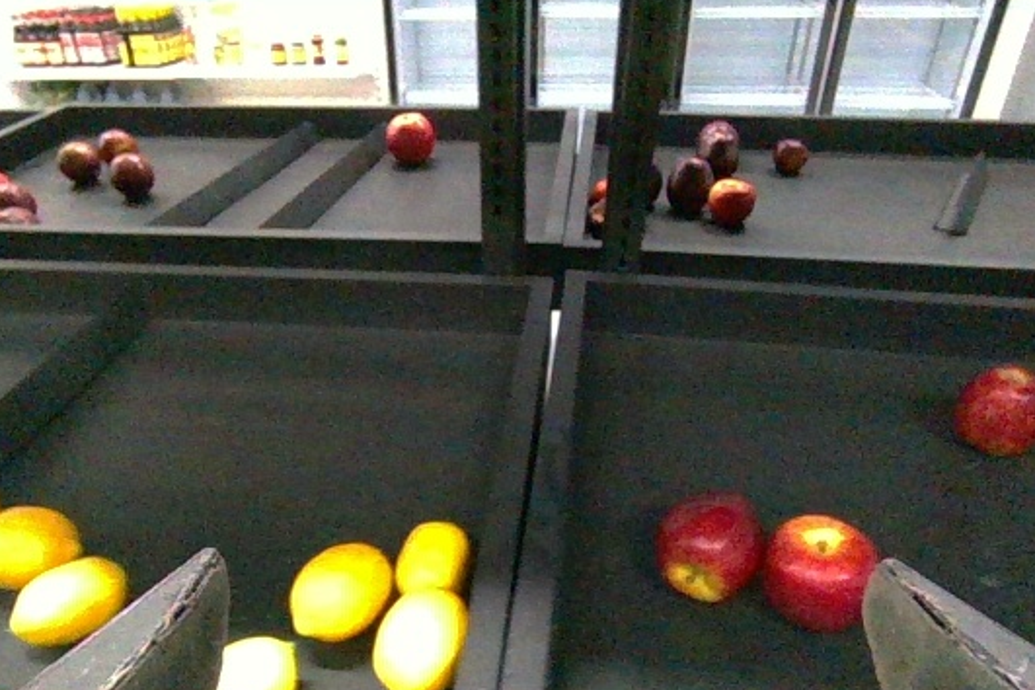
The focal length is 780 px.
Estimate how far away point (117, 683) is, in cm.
7.4
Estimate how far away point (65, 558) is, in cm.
59.8
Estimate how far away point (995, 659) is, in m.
0.079
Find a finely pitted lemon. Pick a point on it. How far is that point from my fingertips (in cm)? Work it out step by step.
Where the fingertips would meet: pixel (543, 583), depth ~ 10.0 cm
Finely pitted lemon: pixel (340, 589), depth ~ 55.3 cm
Forward = object depth - fingertip depth = 55.3 - 10.0 = 45.3 cm
Right of the fingertips ~ -11.0 cm
Down from the fingertips ~ 10.6 cm
Distance = sqrt(forward**2 + right**2 + down**2) = sqrt(45.3**2 + (-11.0)**2 + 10.6**2) = 47.8 cm
